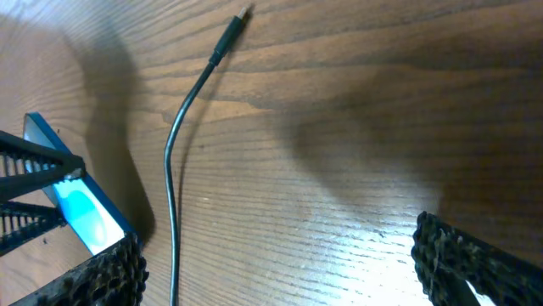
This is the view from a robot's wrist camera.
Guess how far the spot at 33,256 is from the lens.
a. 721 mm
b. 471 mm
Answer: b
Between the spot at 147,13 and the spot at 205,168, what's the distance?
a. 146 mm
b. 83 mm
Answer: a
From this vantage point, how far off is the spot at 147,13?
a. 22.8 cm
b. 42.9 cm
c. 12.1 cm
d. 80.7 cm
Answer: a
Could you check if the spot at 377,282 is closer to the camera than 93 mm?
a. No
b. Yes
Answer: a
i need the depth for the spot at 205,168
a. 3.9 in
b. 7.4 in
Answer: b
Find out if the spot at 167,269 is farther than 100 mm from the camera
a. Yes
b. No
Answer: a
